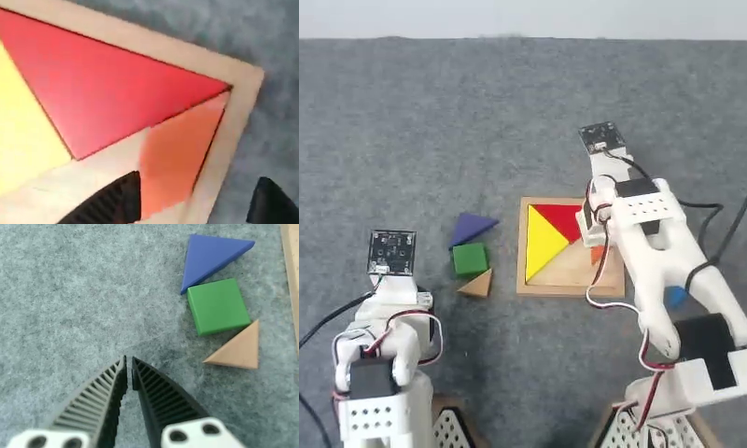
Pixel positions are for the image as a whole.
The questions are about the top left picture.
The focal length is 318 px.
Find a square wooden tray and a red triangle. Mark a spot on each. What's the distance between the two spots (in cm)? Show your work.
Square wooden tray: pixel (232, 147), depth ≈ 13.1 cm
Red triangle: pixel (91, 90), depth ≈ 12.4 cm
Offset in the image plane ≈ 6.0 cm
Depth offset = 13.1 - 12.4 = 0.7 cm
Distance = √(offset in the image plane² + depth offset²) = √(6.0² + 0.7²) = 6.0 cm
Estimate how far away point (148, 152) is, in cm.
13.0
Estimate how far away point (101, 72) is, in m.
0.122
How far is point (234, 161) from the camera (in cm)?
14.3
